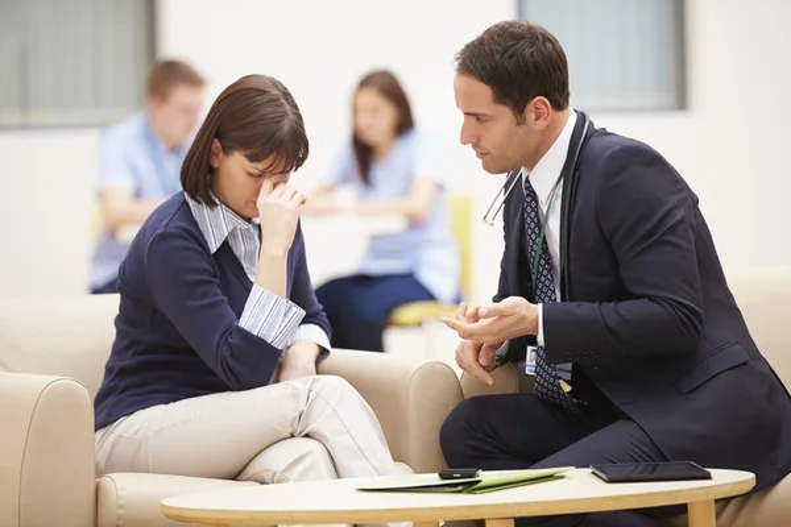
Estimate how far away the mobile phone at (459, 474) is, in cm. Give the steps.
Edges: (438, 474), (480, 472)
Actual span across the line of sight ≈ 6.4 cm
Span in pixels = √((480 − 438)² + (474 − 472)²) = 42 px
Focal length ≈ 3380 px
Distance = focal length × actual span ÷ span in pixels = 3380 × 6.4 ÷ 42 = 515.0 cm
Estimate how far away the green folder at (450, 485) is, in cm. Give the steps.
Edges: (358, 491), (571, 469)
Actual span across the line of sight ≈ 32.6 cm
Span in pixels = √((571 − 358)² + (491 − 469)²) = 214 px
Distance = focal length × actual span ÷ span in pixels = 3380 × 32.6 ÷ 214 = 514.9 cm
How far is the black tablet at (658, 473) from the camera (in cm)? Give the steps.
Edges: (593, 474), (707, 470)
Actual span across the line of sight ≈ 17.5 cm
Span in pixels = √((707 − 593)² + (474 − 470)²) = 114 px
Distance = focal length × actual span ÷ span in pixels = 3380 × 17.5 ÷ 114 = 518.9 cm
